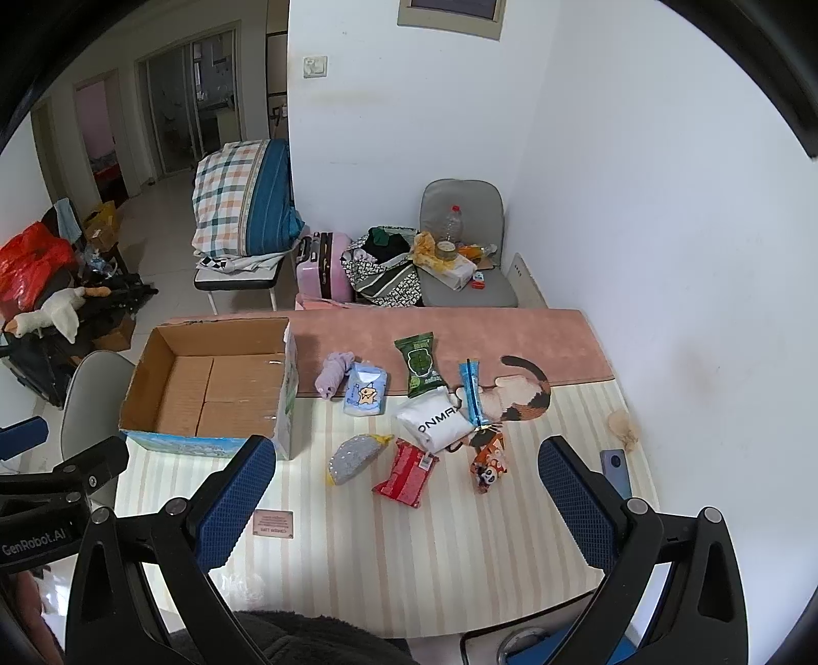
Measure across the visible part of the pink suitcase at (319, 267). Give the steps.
Actual span ≈ 19.1 cm
Endpoints: (296, 267), (342, 267)
Span in the image = 342 - 296 = 46 px
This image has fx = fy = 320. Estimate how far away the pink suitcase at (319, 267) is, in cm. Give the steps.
Distance = focal length · actual span / span in the image = 320 · 19.1 / 46 = 132.9 cm
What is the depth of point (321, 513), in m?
0.527
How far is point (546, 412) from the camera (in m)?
0.659
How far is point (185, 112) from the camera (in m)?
2.404
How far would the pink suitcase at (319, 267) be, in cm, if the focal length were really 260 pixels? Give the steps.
Distance = focal length · actual span / span in the image = 260 · 19.1 / 46 = 108.0 cm
